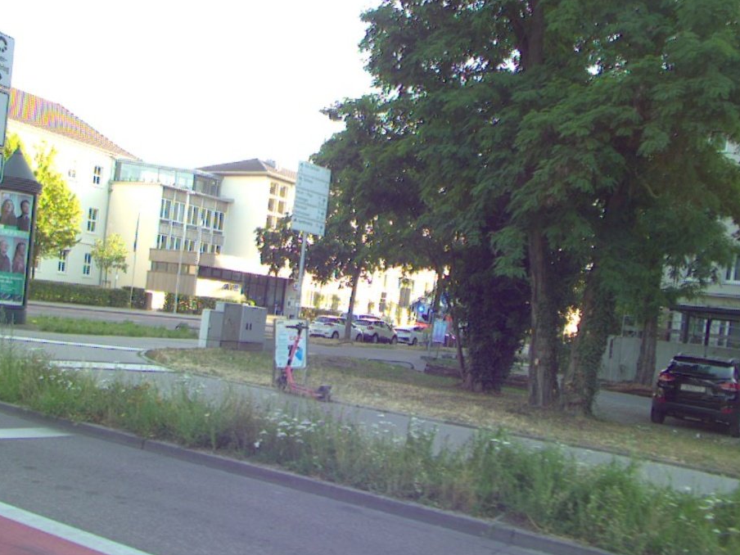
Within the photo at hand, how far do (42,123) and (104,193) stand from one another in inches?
339

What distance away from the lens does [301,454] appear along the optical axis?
8.52m

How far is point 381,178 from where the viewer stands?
20.1 metres

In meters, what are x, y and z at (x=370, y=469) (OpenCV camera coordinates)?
(-0.01, 1.89, 8.20)

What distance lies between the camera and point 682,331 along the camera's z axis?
141ft

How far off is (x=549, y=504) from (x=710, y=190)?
12037 millimetres

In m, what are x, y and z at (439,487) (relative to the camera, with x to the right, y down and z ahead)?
(0.64, 1.92, 7.67)

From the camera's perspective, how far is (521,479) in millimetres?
7746

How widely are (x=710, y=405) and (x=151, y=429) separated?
13367 mm

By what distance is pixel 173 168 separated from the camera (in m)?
78.1

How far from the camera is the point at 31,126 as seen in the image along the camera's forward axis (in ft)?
217

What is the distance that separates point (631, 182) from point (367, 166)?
6641 mm

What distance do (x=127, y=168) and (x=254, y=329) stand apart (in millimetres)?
58051

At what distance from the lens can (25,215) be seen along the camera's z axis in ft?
80.1

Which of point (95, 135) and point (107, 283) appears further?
point (95, 135)

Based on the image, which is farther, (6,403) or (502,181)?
(502,181)

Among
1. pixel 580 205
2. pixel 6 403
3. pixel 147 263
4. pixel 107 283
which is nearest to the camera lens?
pixel 6 403

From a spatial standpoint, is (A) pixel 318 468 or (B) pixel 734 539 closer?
(B) pixel 734 539

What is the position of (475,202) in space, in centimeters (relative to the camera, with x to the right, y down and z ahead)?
(222, -155, 1802)

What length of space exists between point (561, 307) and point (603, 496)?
1507cm

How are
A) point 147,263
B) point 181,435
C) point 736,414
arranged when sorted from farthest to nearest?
point 147,263 > point 736,414 > point 181,435

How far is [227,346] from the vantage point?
24.0 meters

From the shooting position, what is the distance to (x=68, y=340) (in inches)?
836
